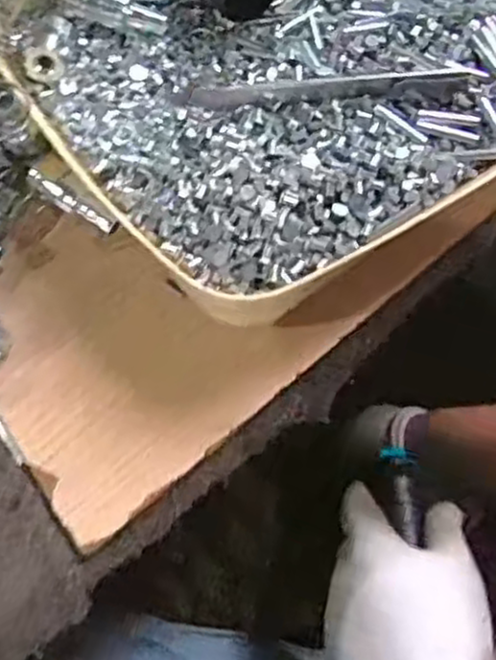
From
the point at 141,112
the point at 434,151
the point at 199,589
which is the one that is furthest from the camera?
the point at 199,589

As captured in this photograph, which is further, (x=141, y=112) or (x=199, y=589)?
(x=199, y=589)

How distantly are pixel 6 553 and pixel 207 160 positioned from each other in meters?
0.178

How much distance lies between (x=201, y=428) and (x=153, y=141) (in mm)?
128

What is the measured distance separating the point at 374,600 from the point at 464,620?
0.151 ft

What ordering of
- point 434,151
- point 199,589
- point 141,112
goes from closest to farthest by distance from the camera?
point 434,151 → point 141,112 → point 199,589

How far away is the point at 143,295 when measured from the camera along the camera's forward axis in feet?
1.148

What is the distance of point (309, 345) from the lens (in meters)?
0.341

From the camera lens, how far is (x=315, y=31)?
0.358 metres

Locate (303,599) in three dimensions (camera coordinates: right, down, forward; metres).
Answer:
(0.059, 0.271, 0.873)

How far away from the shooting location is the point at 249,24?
369 millimetres

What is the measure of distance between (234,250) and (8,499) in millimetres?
139

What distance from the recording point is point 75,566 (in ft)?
1.065

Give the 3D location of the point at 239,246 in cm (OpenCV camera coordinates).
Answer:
(-0.3, -3.5, 30.5)

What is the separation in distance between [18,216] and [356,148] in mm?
164

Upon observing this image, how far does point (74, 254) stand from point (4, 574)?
0.136 metres

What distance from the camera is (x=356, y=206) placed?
0.314 metres

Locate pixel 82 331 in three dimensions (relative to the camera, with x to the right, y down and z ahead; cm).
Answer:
(-7.5, -0.1, 34.9)

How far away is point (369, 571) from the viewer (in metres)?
0.430

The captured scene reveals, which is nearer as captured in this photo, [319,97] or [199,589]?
[319,97]

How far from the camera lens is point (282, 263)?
305 millimetres

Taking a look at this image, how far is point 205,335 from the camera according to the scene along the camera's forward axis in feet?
1.122
